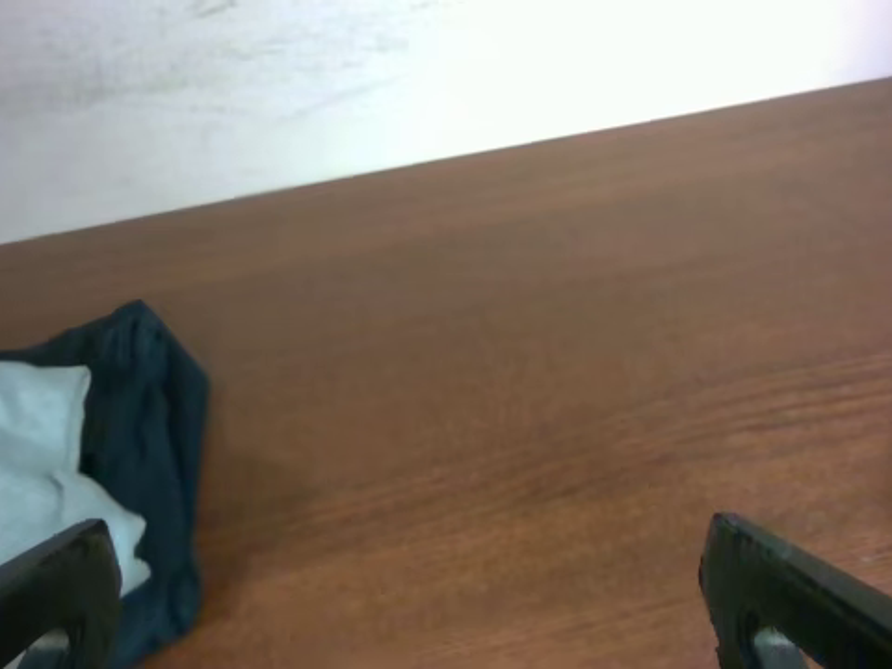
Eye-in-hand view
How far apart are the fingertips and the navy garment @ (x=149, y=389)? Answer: roughly 28.0 cm
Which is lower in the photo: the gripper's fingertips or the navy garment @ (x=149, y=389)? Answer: the gripper's fingertips
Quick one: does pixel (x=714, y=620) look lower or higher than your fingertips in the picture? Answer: lower
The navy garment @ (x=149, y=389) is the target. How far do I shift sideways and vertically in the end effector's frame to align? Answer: 14.7 cm to the left and 10.2 cm down
